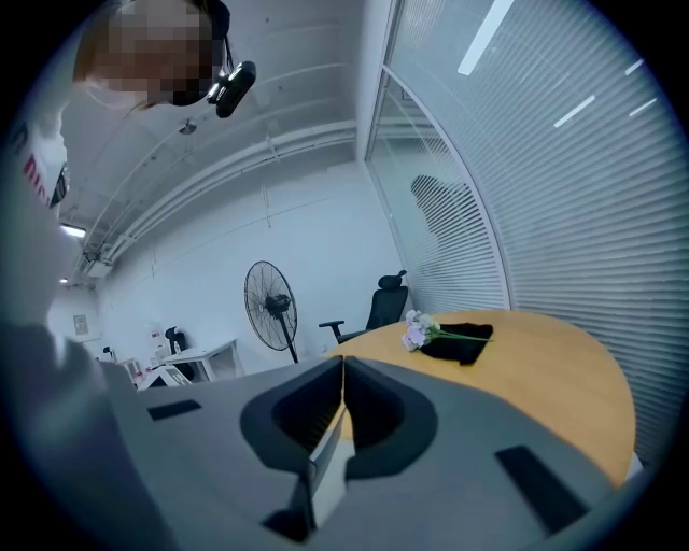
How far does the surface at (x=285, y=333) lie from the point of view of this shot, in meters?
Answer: 1.366 meters.
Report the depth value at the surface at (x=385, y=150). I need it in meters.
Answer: 1.243 meters.
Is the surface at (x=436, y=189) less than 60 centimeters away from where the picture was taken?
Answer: No.
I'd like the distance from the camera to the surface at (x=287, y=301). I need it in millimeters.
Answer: 1378 millimeters.
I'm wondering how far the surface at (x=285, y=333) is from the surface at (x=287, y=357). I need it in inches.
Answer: 27.2 inches.
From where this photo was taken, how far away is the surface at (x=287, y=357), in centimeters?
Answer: 180.7 centimeters.
